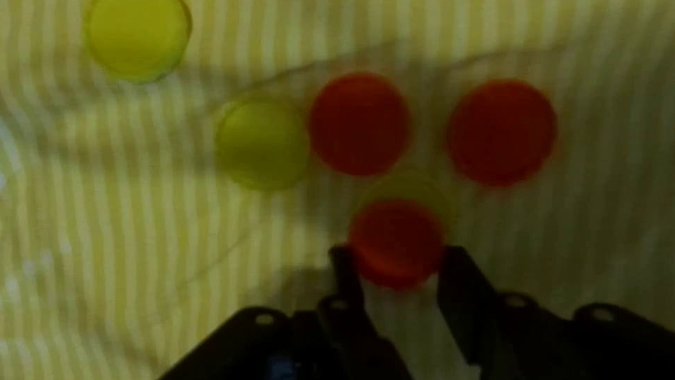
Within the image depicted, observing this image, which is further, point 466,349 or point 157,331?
point 157,331

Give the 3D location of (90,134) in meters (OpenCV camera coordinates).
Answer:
(-0.084, -0.019, 0.172)

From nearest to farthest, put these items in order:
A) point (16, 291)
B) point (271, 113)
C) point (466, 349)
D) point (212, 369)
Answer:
point (212, 369) → point (466, 349) → point (271, 113) → point (16, 291)

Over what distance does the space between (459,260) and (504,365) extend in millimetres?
47

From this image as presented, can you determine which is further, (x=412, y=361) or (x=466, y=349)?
(x=412, y=361)

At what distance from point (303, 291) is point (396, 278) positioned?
3.6 cm

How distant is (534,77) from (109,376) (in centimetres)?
18.2

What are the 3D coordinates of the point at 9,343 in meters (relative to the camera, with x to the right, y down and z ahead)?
(-0.128, 0.060, 0.190)

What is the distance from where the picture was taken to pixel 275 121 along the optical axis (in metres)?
0.166

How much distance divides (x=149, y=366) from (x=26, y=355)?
0.050 metres

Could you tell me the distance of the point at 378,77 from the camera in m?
0.162

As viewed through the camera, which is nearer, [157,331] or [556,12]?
[556,12]

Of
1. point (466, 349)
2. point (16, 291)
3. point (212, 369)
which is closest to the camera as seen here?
point (212, 369)

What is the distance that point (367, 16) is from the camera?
159 mm

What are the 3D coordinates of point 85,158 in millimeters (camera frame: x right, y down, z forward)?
(-87, -11, 174)

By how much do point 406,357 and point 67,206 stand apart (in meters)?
0.132

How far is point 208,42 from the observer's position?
0.532 ft

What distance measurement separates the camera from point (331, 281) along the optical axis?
0.581 feet

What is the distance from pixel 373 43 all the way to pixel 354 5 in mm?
12

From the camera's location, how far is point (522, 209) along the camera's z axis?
6.62 inches

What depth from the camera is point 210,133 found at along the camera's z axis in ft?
0.559

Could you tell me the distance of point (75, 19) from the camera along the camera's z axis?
163mm

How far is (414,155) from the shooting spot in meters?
0.169
